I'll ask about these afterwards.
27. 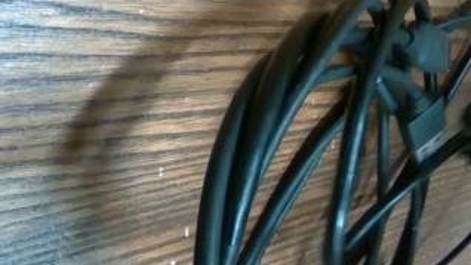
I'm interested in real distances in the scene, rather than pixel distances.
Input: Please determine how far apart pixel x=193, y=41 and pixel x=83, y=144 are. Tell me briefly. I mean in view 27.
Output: Straight line: 39 millimetres.
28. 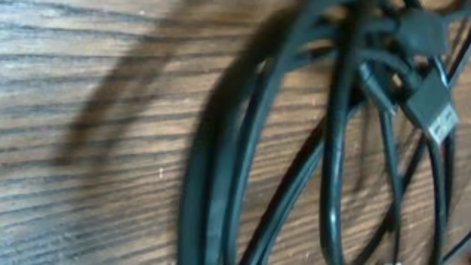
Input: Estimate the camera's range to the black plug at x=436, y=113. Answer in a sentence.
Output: The depth is 173 millimetres.
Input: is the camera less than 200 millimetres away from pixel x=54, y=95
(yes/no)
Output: Yes.
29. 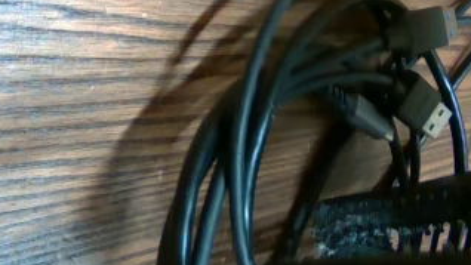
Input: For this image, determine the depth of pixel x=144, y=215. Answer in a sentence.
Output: The depth is 133 millimetres.
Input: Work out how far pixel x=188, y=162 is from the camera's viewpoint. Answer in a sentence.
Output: Its depth is about 113 millimetres.
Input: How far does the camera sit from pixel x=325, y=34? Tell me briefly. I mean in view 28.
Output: Estimated at 153 millimetres.
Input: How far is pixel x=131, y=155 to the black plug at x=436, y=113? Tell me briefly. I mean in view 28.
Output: Approximately 110 millimetres.
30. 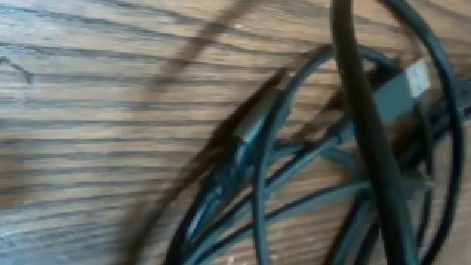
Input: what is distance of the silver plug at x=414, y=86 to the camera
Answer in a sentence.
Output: It's about 179 millimetres away.
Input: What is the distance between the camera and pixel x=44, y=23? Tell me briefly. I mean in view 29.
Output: 103 millimetres from the camera.
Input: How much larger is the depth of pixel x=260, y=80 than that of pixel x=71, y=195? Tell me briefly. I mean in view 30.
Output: About 26 millimetres.
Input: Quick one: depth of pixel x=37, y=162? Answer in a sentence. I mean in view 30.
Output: I'd estimate 108 millimetres.
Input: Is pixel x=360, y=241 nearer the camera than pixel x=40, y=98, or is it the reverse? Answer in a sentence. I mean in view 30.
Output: The closer one is pixel x=40, y=98.
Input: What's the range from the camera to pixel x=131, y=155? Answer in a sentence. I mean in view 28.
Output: Its depth is about 125 millimetres.
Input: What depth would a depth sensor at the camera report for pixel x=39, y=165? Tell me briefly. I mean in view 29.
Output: Around 110 millimetres.
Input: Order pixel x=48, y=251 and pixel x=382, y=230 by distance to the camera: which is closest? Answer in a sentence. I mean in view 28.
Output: Pixel x=48, y=251 is the nearer one.
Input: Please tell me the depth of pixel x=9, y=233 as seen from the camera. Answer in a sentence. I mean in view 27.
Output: The camera is 110 millimetres from pixel x=9, y=233.
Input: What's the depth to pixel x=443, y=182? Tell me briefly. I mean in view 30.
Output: About 227 millimetres from the camera.
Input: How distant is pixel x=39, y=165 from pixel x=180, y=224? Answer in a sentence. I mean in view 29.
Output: My estimate is 36 millimetres.
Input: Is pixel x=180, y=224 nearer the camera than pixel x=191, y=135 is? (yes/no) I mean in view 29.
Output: Yes.
